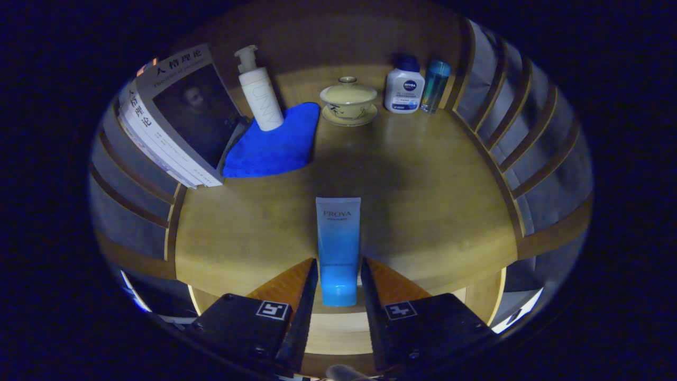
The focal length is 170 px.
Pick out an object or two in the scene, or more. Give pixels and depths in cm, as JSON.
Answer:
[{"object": "pump bottle", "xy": [259, 92], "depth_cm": 18.0}, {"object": "blue bottle", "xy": [436, 84], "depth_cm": 19.8}, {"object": "blue cloth", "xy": [275, 145], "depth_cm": 21.5}, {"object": "wooden countertop", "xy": [423, 174], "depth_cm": 19.6}, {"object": "white bottle", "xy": [404, 87], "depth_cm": 19.9}, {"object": "lidded cup", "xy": [349, 100], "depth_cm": 18.9}]

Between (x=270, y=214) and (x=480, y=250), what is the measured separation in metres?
0.255

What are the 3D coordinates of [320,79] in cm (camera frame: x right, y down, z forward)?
(-3.6, -20.8, 20.9)

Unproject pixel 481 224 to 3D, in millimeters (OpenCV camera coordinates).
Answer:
(172, 43, 156)

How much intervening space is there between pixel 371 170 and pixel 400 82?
0.167m

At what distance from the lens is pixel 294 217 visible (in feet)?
0.583

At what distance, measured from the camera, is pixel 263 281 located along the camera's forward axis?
0.467ft

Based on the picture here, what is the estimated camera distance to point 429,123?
0.248 metres

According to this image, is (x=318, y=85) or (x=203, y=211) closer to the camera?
(x=203, y=211)

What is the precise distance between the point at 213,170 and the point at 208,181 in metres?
0.026

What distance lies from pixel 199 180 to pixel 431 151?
0.351 meters

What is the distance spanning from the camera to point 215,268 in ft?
0.479

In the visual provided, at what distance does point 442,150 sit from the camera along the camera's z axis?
216 mm

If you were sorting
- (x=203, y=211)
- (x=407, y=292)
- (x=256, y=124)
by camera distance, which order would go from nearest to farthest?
(x=407, y=292), (x=203, y=211), (x=256, y=124)

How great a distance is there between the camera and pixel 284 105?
0.252 metres

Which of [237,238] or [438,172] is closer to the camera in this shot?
[237,238]

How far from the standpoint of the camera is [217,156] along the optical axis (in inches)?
7.71

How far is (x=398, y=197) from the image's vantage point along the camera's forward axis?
0.600 feet
